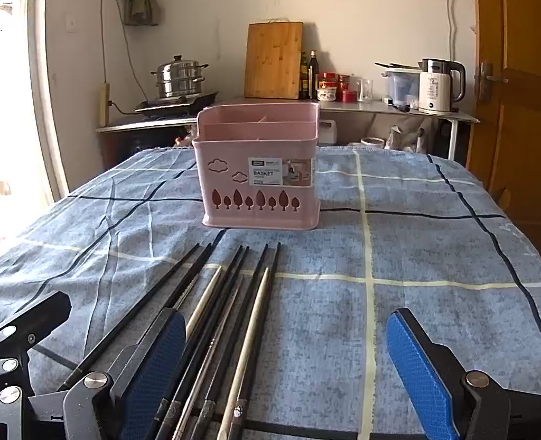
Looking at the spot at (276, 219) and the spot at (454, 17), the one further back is the spot at (454, 17).
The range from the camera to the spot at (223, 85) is 1.785 meters.
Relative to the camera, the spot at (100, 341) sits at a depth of 0.232 meters.
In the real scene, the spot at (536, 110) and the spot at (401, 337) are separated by 1.679 meters, point to point.
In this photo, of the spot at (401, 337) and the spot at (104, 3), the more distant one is the spot at (104, 3).
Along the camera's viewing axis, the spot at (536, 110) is 1.099 meters out.
